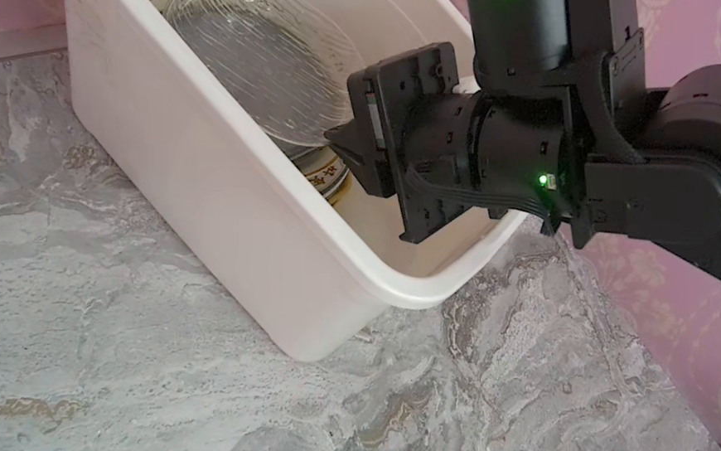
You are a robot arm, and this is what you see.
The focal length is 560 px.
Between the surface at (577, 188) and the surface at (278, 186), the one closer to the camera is the surface at (577, 188).
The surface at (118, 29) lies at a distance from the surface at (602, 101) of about 271 mm.
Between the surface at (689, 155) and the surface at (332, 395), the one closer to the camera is the surface at (689, 155).
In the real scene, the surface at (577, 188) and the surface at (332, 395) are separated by 269 mm, point to point.
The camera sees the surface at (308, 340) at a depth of 408 mm.
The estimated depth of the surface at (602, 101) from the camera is 220 mm.
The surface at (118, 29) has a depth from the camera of 345 mm.
